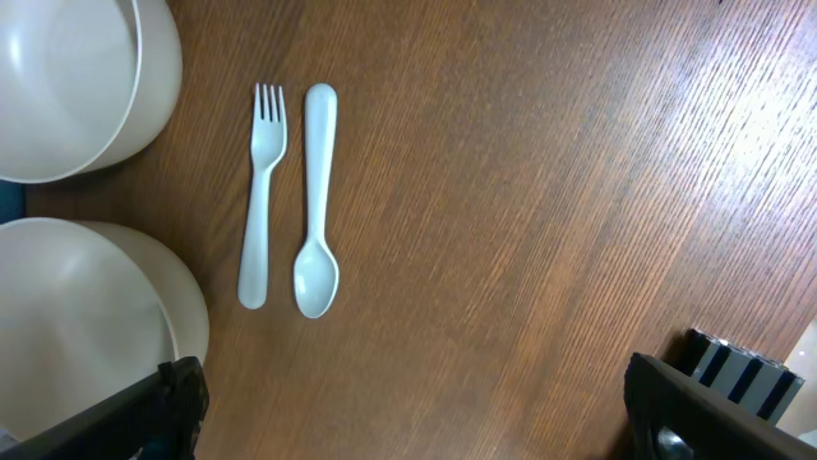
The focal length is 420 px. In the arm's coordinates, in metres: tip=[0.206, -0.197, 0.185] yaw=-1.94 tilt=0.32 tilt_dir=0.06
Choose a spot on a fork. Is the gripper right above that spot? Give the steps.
Fork: at (268, 145)
Where the gripper would land: (444, 239)
Gap right in the picture ≈ -0.124 m
Gap up in the picture ≈ 0.065 m
Picture right, in the arm's axes = (cos(yaw), sin(yaw)) = (cos(-1.94), sin(-1.94)) = (-0.361, -0.933)
Picture up, in the arm's axes = (-sin(yaw), cos(yaw)) = (0.933, -0.361)
Move = gap right * picture right + gap up * picture up = -0.124 * (-0.361, -0.933) + 0.065 * (0.933, -0.361) = (0.105, 0.092) m
Goal = tip + move = (0.206, -0.197) + (0.105, 0.092) = (0.311, -0.105) m
Length of the move = sqrt(0.105^2 + 0.092^2) = 0.140 m
Lined up (within 0.02 m)? 0.140 >= 0.02, so no
